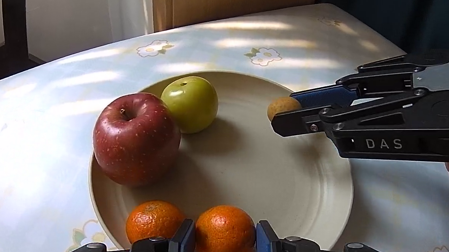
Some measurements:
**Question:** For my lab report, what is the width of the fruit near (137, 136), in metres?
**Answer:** 0.058 metres

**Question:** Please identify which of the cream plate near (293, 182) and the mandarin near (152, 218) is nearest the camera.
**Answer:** the mandarin

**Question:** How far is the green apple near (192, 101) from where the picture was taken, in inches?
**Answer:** 8.7 inches

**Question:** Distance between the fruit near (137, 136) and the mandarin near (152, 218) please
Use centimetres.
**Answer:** 5.1 centimetres

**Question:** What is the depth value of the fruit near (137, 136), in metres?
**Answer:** 0.171 metres

